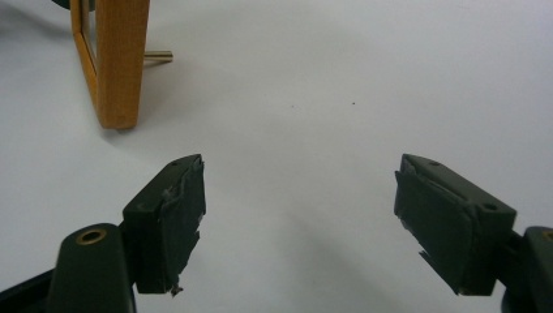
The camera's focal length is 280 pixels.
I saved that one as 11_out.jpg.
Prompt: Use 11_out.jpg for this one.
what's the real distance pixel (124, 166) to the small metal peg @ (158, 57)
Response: ~4.0 in.

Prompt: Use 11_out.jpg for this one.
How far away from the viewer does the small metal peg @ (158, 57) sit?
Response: ~8.8 in.

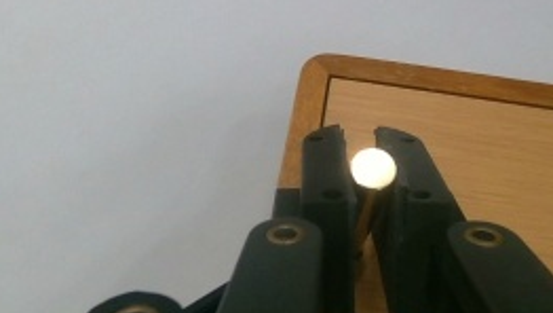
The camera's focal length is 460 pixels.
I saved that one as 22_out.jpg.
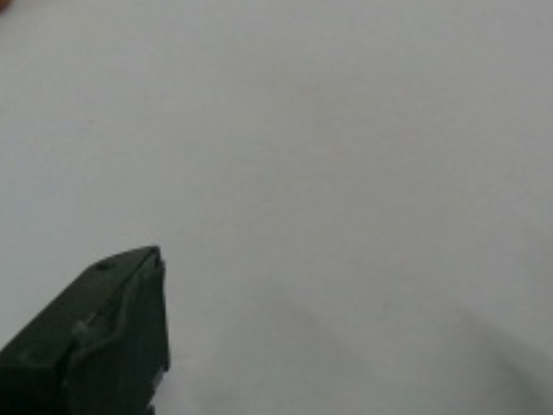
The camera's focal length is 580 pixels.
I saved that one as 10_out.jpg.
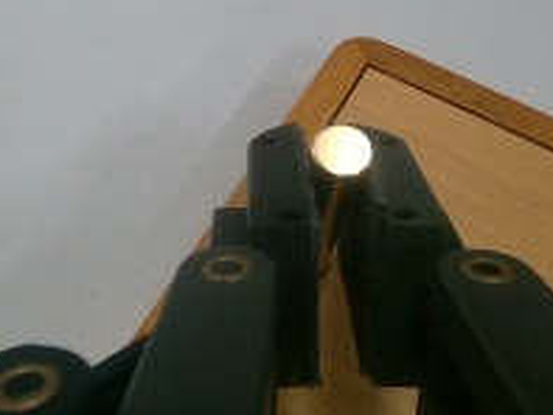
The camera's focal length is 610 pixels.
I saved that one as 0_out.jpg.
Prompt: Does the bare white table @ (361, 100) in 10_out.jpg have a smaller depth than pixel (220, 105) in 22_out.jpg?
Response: Yes.

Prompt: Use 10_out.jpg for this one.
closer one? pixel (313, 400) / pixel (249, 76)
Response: Pixel (313, 400).

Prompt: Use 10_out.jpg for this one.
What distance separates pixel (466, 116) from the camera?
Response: ~5.8 in.

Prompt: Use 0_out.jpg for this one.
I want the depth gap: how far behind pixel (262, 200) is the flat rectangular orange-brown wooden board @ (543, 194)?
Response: ~2.1 in.

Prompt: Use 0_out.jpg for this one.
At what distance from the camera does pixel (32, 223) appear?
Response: ~5.0 in.

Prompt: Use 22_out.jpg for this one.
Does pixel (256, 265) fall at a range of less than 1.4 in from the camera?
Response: No.

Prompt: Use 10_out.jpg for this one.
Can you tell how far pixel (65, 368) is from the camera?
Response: ~2.5 in.

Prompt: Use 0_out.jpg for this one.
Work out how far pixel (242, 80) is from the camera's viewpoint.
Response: ~6.1 in.

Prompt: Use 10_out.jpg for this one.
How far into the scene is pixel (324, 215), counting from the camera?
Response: ~5.3 in.

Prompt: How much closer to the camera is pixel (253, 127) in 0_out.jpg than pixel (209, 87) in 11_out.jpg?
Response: 2.3 in.

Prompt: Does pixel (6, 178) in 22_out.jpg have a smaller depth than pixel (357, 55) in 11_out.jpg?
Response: Yes.

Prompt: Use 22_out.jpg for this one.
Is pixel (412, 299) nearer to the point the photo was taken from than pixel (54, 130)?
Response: Yes.

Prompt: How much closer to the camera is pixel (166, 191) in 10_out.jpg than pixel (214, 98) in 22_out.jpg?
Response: 1.6 in.

